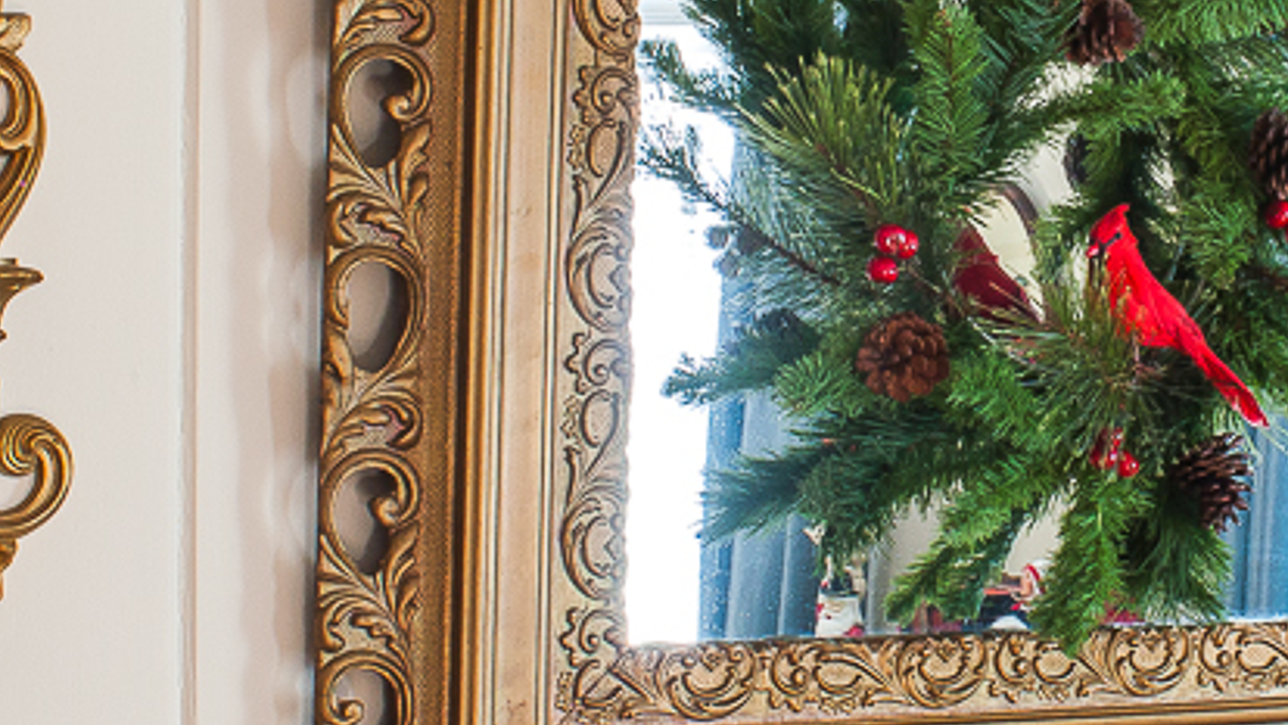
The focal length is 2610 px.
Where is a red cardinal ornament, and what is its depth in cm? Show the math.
Position in the image: (1158, 309)
Edges: (1093, 222), (1252, 421)
Size in the image = √((1252 - 1093)² + (421 - 222)²) = 255 px
Physical size ≈ 13.7 cm
Distance = focal length × physical size / size in the image = 2610 × 13.7 / 255 = 140.2 cm
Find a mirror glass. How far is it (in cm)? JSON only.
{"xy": [717, 294], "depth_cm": 136.3}
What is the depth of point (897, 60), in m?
1.37
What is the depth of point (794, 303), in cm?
136.7
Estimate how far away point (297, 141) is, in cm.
132.3
